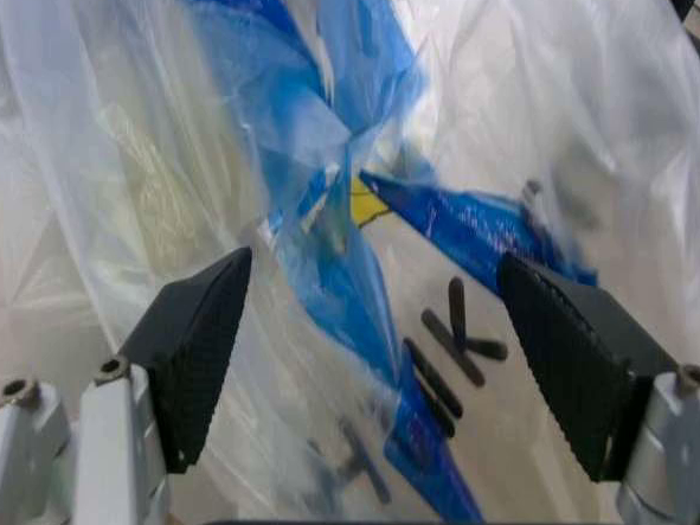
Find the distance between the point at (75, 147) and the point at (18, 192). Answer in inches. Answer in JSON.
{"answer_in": 1.1}
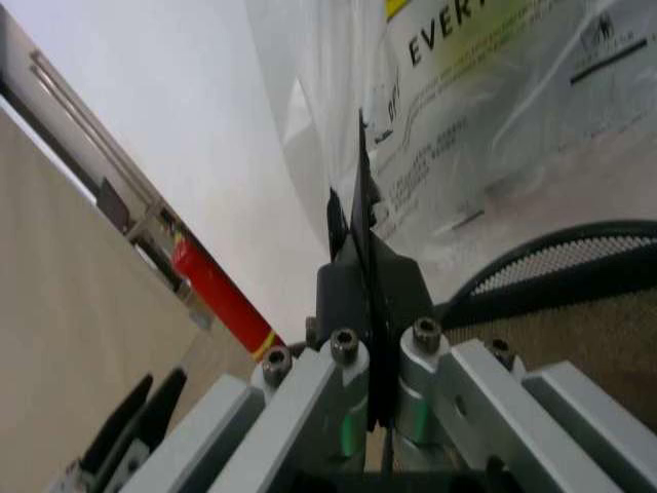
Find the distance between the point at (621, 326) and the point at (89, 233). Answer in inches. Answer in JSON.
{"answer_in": 83.6}
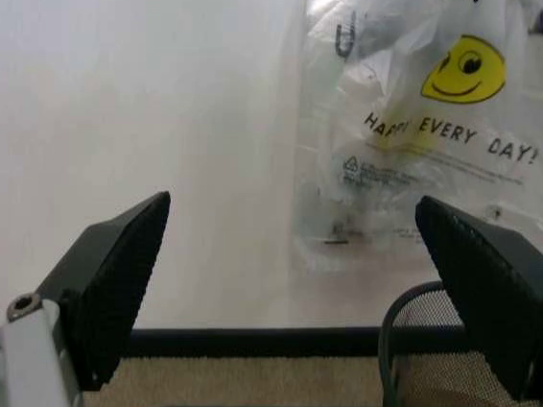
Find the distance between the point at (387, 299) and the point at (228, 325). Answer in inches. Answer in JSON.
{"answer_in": 12.1}
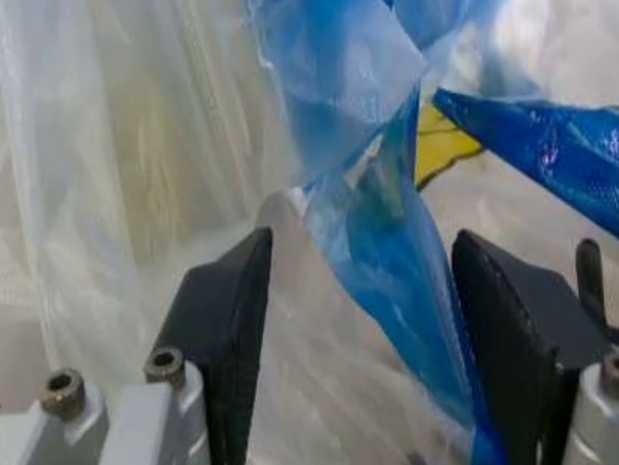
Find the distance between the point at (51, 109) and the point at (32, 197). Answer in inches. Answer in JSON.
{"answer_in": 1.0}
